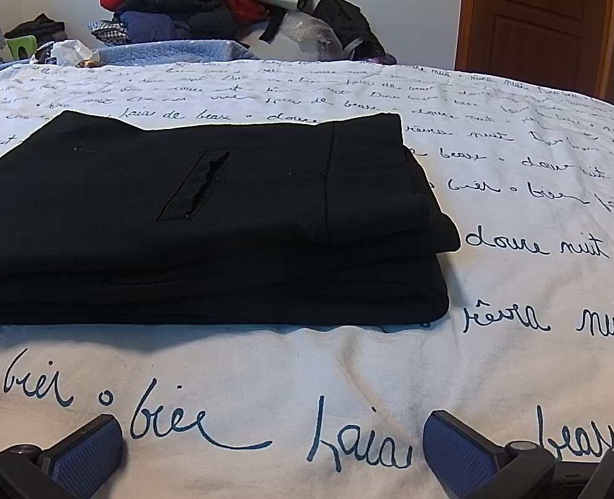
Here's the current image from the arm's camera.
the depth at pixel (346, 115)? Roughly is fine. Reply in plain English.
That's 44 cm.
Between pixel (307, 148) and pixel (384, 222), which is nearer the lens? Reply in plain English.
Pretty sure it's pixel (384, 222).
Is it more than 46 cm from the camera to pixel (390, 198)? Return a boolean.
false
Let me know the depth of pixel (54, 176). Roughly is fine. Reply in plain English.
About 24 cm from the camera.
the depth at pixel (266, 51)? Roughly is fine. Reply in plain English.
It's 187 cm away.
